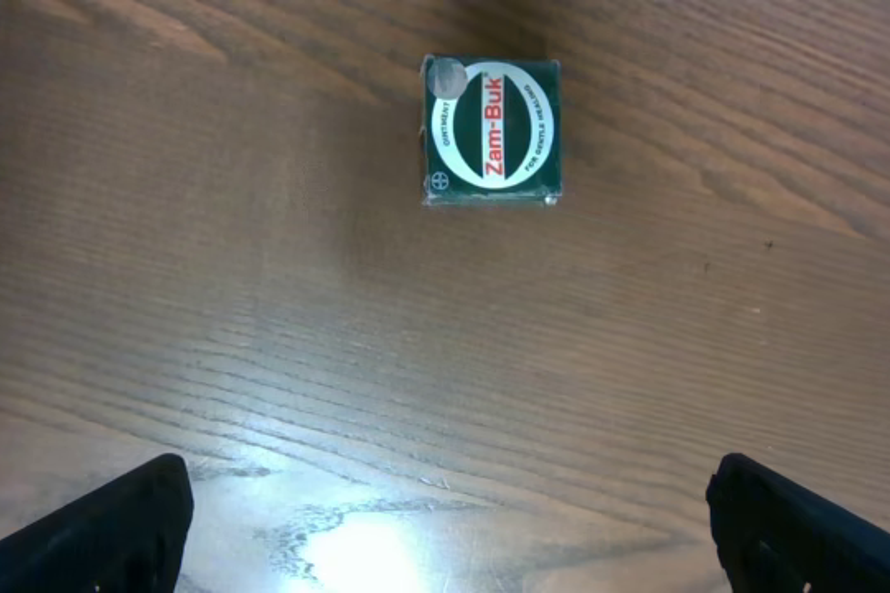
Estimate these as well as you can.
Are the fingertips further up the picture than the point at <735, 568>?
Yes
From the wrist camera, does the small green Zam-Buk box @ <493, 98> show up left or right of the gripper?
Right
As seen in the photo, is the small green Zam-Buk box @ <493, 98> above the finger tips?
Yes
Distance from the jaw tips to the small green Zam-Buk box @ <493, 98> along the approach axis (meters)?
0.183 meters
